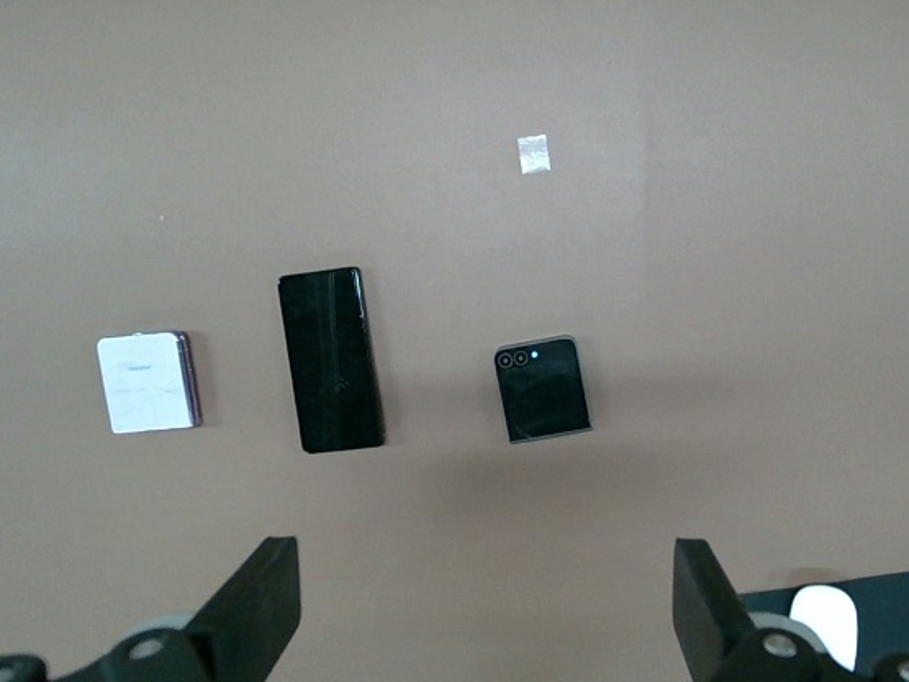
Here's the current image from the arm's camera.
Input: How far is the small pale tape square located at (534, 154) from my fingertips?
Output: 41.7 centimeters.
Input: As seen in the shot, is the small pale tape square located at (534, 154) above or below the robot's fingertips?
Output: Above.
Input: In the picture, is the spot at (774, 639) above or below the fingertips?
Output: Below.
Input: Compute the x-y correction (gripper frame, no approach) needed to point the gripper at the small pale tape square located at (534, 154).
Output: Right: 1.6 centimeters, then up: 16.2 centimeters.
